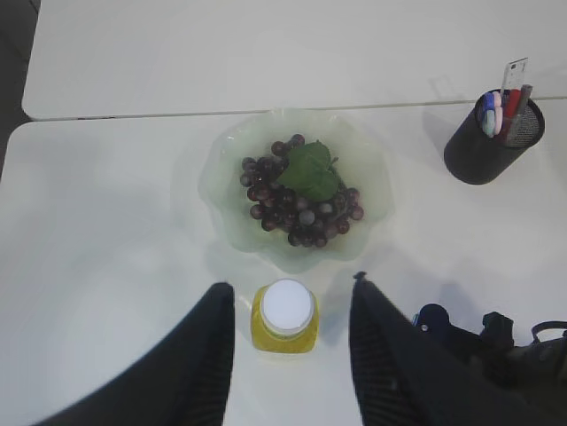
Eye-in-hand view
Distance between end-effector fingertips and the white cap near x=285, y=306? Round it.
around 21 centimeters

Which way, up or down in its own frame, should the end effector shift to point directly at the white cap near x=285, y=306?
down

